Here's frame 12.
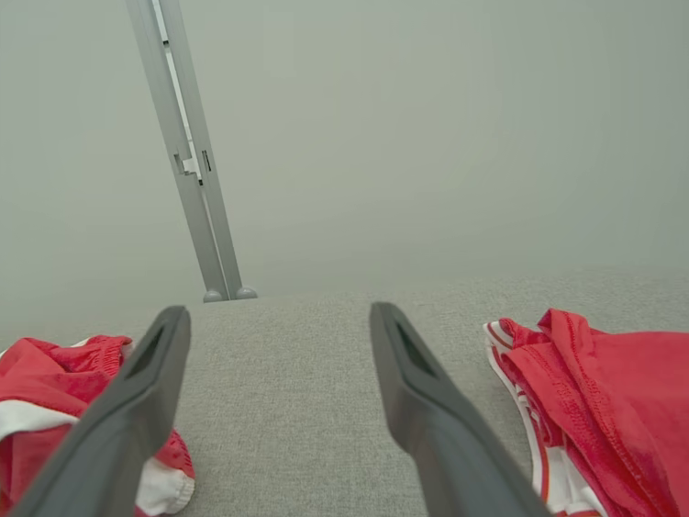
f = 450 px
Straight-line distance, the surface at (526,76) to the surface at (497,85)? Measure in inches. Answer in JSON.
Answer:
{"estimate_in": 1.5}
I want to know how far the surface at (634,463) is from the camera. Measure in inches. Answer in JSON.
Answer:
{"estimate_in": 9.0}
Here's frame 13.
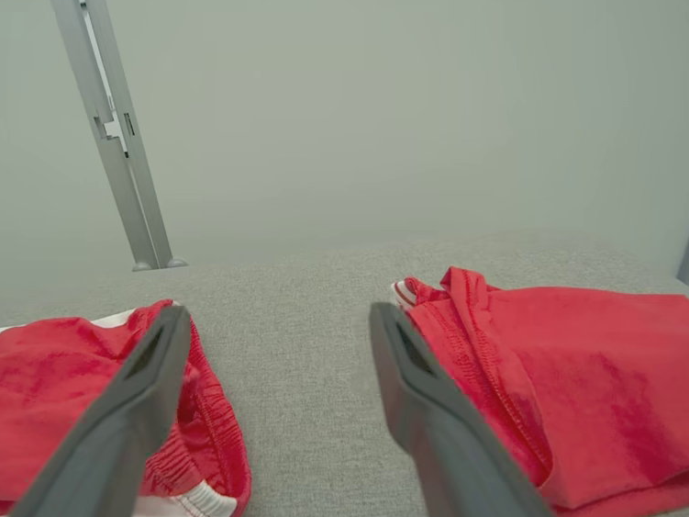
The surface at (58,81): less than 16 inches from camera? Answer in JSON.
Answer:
{"estimate": false}
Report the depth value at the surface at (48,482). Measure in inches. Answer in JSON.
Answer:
{"estimate_in": 2.2}
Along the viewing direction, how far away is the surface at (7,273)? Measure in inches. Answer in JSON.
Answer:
{"estimate_in": 30.7}
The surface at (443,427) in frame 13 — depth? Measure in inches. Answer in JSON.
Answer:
{"estimate_in": 3.1}
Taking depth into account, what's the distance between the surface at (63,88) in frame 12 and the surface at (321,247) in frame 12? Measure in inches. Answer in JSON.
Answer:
{"estimate_in": 20.4}
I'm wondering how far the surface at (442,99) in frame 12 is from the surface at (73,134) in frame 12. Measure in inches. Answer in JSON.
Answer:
{"estimate_in": 24.3}
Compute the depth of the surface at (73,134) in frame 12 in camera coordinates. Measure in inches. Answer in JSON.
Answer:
{"estimate_in": 29.1}
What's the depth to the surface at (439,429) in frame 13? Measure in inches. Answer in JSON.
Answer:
{"estimate_in": 3.1}
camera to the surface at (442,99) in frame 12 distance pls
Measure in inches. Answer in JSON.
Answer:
{"estimate_in": 28.6}
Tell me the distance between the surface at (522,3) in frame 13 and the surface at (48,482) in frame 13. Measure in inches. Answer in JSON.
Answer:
{"estimate_in": 31.7}
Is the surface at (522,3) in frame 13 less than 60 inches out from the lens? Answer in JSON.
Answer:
{"estimate": true}
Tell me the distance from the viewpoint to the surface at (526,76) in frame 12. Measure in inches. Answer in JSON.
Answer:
{"estimate_in": 28.2}
